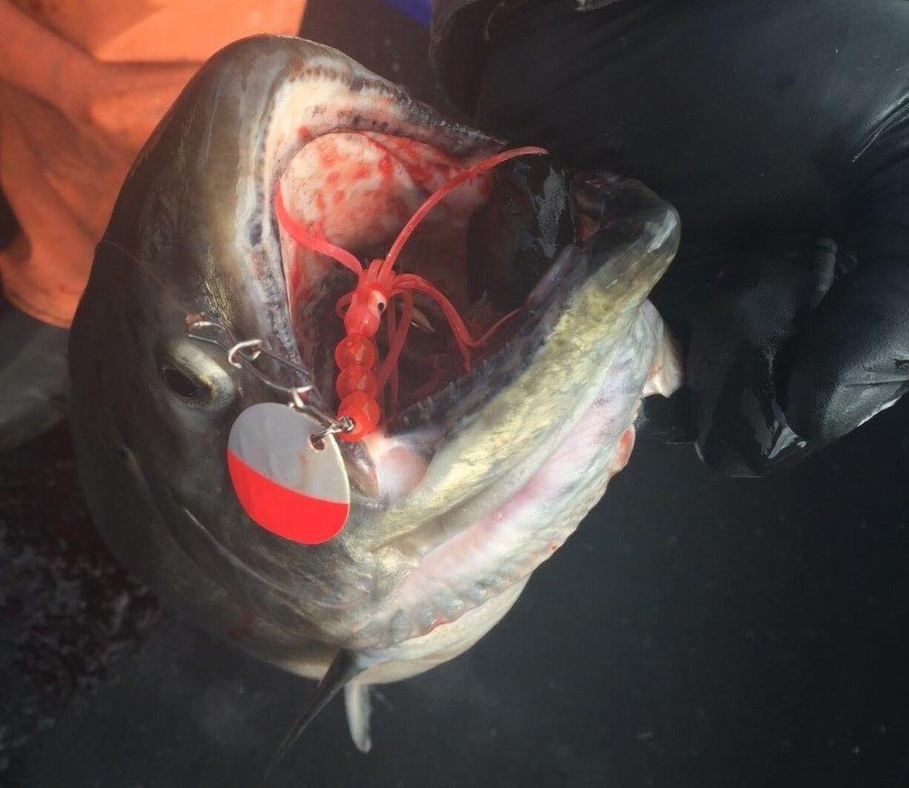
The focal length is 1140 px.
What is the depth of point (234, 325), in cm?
32.1
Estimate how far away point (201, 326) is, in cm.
31.6
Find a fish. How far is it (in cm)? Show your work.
Pixel: (445, 418)
Opposite edges: (347, 58), (364, 751)
Apparent size = √((364 − 347)² + (751 − 58)²) = 693 px
Physical size ≈ 21.7 cm
Distance from the camera = focal length × physical size ÷ apparent size = 1140 × 21.7 ÷ 693 = 35.7 cm
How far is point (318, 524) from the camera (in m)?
0.33
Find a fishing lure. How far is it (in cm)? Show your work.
Pixel: (378, 302)
Opposite edges: (340, 435), (495, 155)
Apparent size = √((495 − 340)² + (435 − 155)²) = 320 px
Physical size ≈ 9.6 cm
Distance from the camera = focal length × physical size ÷ apparent size = 1140 × 9.6 ÷ 320 = 34.2 cm
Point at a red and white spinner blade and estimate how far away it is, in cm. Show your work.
Pixel: (288, 474)
Opposite edges: (245, 410), (331, 537)
Apparent size = √((331 − 245)² + (537 − 410)²) = 153 px
Physical size ≈ 4.4 cm
Distance from the camera = focal length × physical size ÷ apparent size = 1140 × 4.4 ÷ 153 = 32.8 cm
